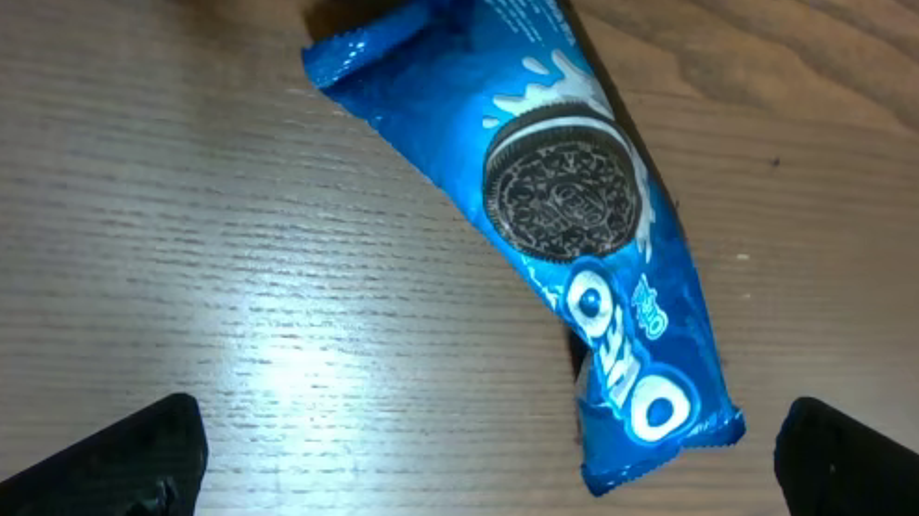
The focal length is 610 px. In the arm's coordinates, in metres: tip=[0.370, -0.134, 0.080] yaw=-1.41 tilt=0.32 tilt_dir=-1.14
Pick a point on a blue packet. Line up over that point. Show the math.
Blue packet: pixel (465, 75)
Going straight down, the gripper lands at: (391, 224)
Error right in the image ≈ 0.015 m
Error up in the image ≈ 0.046 m
Image right, in the arm's axes = (cos(yaw), sin(yaw)) = (cos(-1.41), sin(-1.41)) = (0.160, -0.987)
Image up, in the arm's axes = (-sin(yaw), cos(yaw)) = (0.987, 0.160)
Move = error right · image right + error up · image up = 0.015 · (0.160, -0.987) + 0.046 · (0.987, 0.160) = (0.048, -0.007) m
Target = tip + move = (0.370, -0.134) + (0.048, -0.007) = (0.418, -0.141) m
Length of the move = √(0.048² + (-0.007)²) = 0.049 m
Lined up to begin with (within 0.02 m)? 0.049 ≥ 0.02, so no
